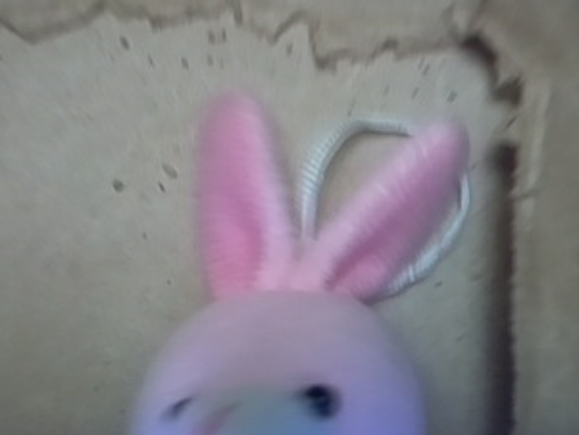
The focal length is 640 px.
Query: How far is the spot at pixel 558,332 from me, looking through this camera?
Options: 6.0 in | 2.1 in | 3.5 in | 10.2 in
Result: 3.5 in
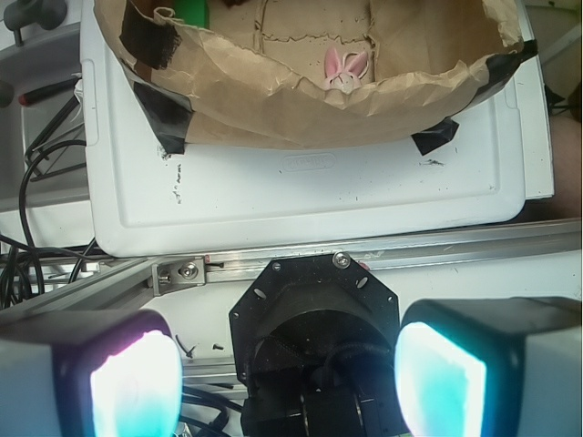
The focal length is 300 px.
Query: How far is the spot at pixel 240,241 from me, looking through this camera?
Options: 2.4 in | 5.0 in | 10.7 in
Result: 10.7 in
